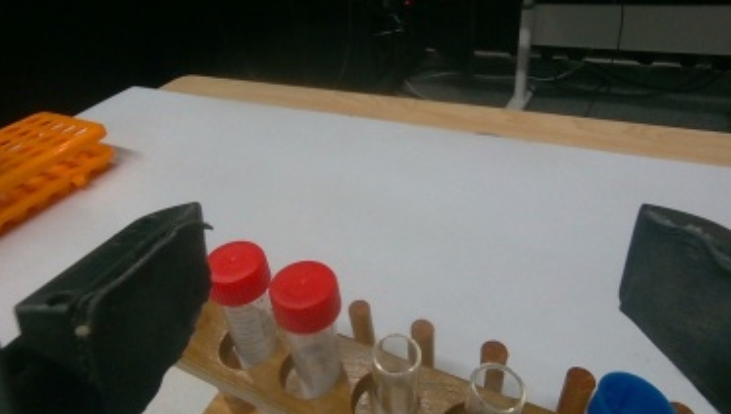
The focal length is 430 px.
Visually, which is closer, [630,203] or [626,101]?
[630,203]

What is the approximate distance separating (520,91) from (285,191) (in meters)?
1.526

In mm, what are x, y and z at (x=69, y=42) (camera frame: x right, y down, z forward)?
(-798, -445, 1136)

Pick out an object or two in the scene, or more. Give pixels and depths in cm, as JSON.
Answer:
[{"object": "blue-capped tube", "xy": [632, 403], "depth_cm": 10.1}, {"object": "wooden rack", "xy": [347, 393], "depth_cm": 14.8}]

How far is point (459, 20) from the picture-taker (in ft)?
5.542

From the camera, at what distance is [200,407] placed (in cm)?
24.2

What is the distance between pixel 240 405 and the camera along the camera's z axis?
0.213m

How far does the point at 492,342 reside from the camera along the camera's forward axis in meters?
0.167

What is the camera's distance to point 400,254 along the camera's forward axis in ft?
1.034

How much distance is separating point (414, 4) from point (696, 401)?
2.137 m

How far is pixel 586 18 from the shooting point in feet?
4.837

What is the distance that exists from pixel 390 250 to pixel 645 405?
224 millimetres

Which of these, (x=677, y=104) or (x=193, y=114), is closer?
(x=193, y=114)

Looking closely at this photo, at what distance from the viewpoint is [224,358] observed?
0.167 meters

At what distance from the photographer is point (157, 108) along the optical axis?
58.5 centimetres

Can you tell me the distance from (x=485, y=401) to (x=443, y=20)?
6.537ft

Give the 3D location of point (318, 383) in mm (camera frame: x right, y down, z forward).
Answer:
(-16, 60, 146)
